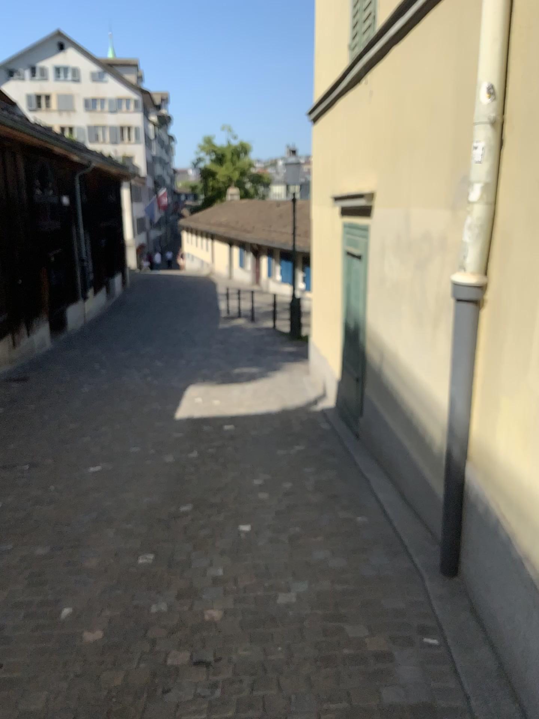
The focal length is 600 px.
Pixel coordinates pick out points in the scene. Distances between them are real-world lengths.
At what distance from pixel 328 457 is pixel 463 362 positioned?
2.46m

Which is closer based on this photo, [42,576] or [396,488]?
[42,576]

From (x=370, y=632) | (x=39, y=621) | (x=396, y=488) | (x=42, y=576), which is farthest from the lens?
(x=396, y=488)

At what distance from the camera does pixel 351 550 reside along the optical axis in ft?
10.6

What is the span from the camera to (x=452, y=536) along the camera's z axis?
2781 millimetres

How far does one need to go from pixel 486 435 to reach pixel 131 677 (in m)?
1.65

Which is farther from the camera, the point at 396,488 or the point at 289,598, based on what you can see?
the point at 396,488

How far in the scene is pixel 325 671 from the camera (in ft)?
7.34

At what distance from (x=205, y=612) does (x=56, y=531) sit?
1480mm

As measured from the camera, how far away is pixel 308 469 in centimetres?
470

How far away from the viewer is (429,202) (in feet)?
10.7

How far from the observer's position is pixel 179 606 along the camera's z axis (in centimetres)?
273

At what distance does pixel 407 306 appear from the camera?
148 inches

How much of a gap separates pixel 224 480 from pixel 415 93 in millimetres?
2916

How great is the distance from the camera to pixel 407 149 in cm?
377

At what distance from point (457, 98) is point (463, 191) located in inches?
18.4

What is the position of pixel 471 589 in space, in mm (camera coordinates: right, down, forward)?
(832, 961, 2502)

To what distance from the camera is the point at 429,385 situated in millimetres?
3291

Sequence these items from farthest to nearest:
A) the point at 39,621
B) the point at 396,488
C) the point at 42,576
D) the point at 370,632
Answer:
the point at 396,488
the point at 42,576
the point at 39,621
the point at 370,632

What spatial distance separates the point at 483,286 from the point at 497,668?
1.46 metres

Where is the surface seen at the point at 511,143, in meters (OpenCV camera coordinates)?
(0.89, -0.79, 2.23)

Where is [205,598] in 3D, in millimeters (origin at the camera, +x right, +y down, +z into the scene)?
(-304, 1113, 2795)
